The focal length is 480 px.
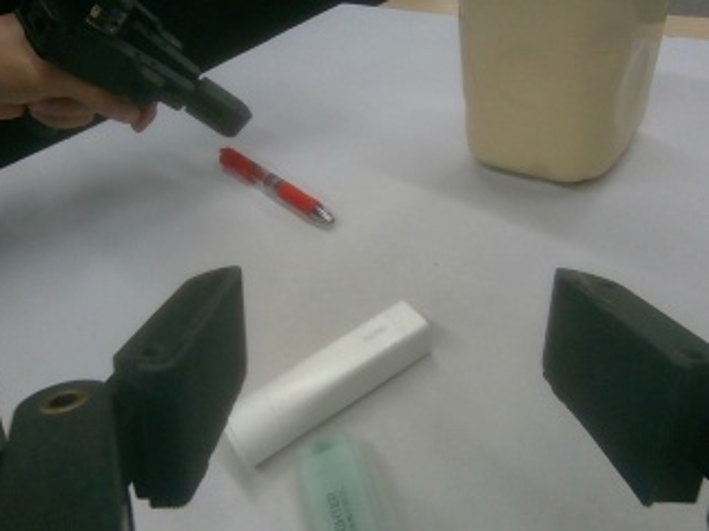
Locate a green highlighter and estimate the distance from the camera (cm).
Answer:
(342,490), 15.9 cm

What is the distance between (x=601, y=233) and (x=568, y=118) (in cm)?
5.9

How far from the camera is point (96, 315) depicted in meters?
0.27

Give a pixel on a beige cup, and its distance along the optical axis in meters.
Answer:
(557, 82), 0.228 meters

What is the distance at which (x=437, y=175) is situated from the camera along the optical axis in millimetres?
303

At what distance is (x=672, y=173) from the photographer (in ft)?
0.85

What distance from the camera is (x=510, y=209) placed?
266 mm

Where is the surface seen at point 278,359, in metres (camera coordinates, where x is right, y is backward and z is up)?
(-0.035, -0.224, -0.044)

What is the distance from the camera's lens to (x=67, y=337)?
26.4 centimetres

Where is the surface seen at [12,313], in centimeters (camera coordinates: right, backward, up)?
(-20.8, -28.9, -2.9)

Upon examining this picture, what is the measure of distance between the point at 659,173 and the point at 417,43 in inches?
11.16

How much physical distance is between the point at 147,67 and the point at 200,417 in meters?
0.28

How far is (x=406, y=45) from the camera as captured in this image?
46.9cm

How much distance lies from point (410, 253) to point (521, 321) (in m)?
0.07

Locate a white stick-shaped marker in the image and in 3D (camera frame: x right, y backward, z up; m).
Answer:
(333, 377), at (-0.008, -0.185, -0.043)

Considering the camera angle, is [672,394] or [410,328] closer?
[672,394]

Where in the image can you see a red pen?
(278, 186)

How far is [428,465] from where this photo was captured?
0.572 feet

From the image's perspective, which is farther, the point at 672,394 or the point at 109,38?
the point at 109,38

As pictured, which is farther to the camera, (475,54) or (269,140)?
(269,140)

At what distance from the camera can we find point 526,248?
0.24m
